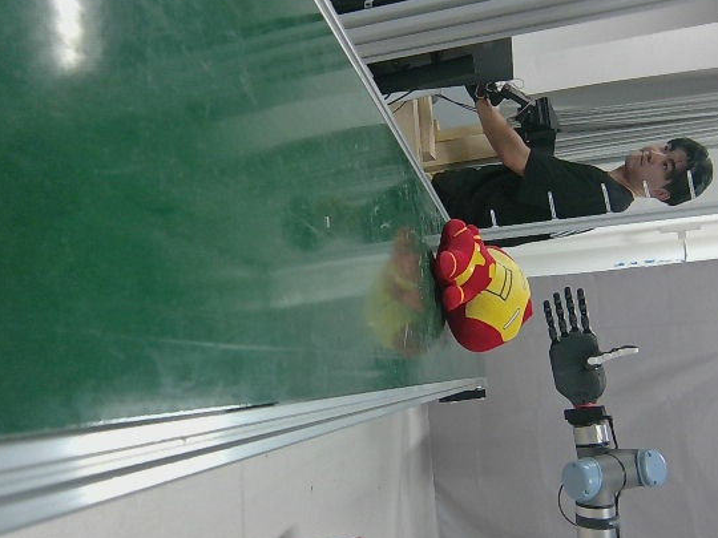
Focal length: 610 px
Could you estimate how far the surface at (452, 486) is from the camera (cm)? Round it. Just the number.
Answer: 174
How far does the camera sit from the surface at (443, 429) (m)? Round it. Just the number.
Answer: 1.77
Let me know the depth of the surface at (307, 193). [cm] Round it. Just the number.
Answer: 34
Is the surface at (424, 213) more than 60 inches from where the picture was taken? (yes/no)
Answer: No
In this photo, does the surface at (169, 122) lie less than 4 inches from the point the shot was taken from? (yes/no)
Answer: No
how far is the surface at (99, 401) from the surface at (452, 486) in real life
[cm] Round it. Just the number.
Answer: 172
